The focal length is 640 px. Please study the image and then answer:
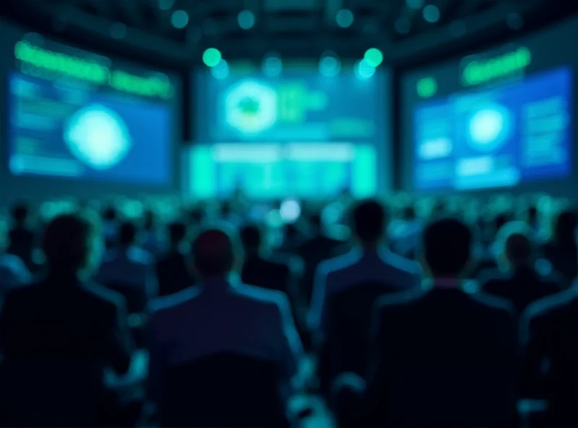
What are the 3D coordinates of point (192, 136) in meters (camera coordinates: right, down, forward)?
(-2.49, -2.01, 16.52)

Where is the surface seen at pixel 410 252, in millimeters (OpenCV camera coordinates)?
(1007, 320, 5289)

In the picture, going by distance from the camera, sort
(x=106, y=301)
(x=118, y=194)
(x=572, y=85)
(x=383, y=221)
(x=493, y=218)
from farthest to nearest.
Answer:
(x=118, y=194) → (x=572, y=85) → (x=493, y=218) → (x=383, y=221) → (x=106, y=301)

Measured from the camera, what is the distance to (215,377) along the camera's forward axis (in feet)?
6.22

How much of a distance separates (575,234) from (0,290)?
3.70 m

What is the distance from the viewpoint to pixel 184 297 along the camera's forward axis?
2.20 m

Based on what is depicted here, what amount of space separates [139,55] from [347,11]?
5.04 meters

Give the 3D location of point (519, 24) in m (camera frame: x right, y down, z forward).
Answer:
(4.63, -3.82, 12.88)

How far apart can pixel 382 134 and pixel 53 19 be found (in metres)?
8.16

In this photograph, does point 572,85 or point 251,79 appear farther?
point 251,79

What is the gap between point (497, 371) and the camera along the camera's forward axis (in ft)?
6.27

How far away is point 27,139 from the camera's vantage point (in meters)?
12.0

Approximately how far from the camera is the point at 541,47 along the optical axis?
478 inches

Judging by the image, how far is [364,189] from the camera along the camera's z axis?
16.4 metres

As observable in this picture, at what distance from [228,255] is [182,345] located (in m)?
0.39

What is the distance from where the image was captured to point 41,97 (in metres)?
12.3

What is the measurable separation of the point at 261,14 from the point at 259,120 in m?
2.53

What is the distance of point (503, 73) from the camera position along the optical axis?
13156 mm

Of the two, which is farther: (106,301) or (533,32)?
(533,32)

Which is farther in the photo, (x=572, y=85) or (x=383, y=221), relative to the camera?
(x=572, y=85)

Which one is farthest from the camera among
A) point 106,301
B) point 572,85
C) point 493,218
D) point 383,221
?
point 572,85

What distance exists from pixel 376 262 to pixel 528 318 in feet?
3.32

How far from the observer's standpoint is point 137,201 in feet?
49.7
